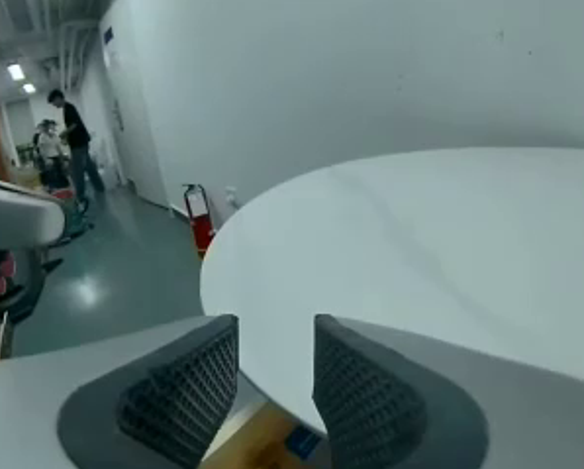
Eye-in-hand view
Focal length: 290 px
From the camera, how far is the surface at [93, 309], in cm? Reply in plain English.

Depth: 156.2 cm.

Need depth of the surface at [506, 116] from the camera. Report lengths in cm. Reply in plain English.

I'd estimate 51.8 cm.

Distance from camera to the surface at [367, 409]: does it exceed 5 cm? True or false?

true

